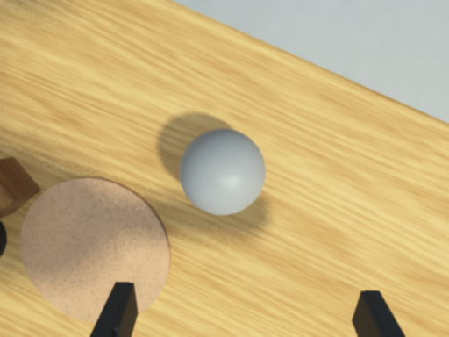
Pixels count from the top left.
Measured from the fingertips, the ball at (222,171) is 5.3 cm away.
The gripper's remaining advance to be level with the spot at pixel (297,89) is 8.6 cm.
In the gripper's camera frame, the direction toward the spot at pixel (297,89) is up.
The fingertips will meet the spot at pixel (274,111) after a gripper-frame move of 1.8 cm to the right, 4.9 cm up and 8.3 cm forward.
